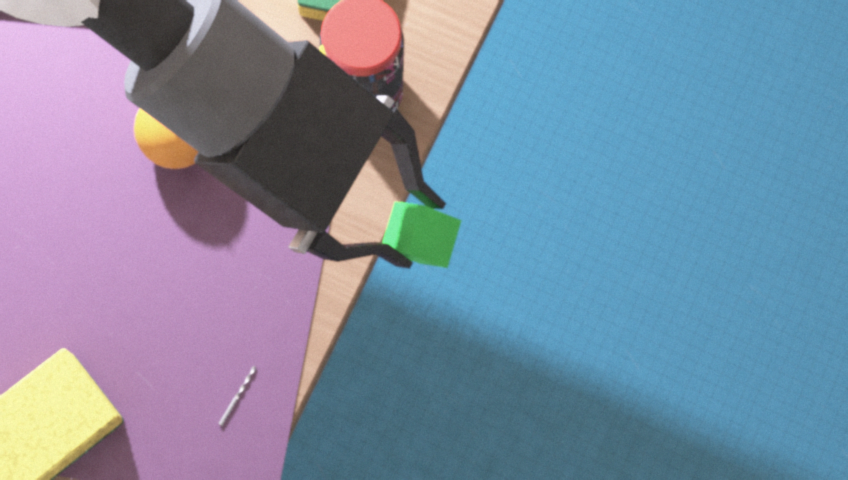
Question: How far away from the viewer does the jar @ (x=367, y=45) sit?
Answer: about 99.2 centimetres

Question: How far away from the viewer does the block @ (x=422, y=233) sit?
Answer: about 73.5 centimetres

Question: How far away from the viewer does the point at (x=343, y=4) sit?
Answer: about 99.9 centimetres

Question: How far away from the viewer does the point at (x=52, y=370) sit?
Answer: about 102.2 centimetres

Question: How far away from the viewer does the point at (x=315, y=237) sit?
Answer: about 70.7 centimetres

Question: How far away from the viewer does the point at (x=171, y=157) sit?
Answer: about 105.4 centimetres

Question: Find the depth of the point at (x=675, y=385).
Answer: about 185.6 centimetres

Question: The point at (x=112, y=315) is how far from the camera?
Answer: about 106.6 centimetres

